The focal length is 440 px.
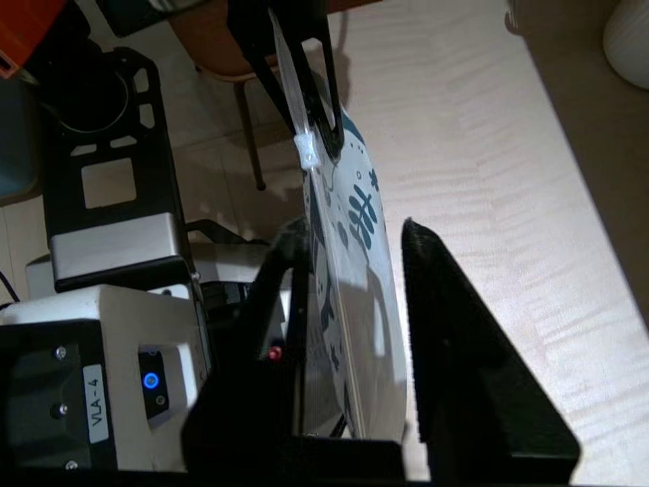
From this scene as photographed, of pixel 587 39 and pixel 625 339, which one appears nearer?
pixel 625 339

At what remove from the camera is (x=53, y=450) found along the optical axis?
0.221 metres

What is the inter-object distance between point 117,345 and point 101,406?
4.3 cm

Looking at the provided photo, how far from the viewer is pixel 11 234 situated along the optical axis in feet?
4.130

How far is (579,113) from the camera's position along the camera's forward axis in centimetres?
37.2

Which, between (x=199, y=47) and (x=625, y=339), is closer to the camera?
(x=625, y=339)

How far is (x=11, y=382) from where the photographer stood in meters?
0.228

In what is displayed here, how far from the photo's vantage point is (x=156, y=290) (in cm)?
49.2

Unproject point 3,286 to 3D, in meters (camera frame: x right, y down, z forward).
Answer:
(-0.930, 0.124, 1.219)

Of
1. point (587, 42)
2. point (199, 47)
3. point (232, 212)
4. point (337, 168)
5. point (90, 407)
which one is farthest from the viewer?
point (232, 212)

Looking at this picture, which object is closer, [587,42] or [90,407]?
[90,407]

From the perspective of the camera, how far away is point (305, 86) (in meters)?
0.172

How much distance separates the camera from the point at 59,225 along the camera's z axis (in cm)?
50.4

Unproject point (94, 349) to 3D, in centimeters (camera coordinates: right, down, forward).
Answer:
(-13.3, 6.1, 24.4)

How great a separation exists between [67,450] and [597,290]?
0.376 metres

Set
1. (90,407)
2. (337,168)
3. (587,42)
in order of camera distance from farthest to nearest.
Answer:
(587,42), (90,407), (337,168)

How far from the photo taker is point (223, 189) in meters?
1.252

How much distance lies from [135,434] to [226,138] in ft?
3.678

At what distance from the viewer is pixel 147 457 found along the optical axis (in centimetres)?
27.7

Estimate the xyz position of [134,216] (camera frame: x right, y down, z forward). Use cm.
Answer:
(-22.7, -3.2, 50.9)

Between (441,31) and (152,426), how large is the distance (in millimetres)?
410

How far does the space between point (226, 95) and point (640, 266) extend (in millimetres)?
1215

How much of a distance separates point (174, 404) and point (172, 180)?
0.858ft
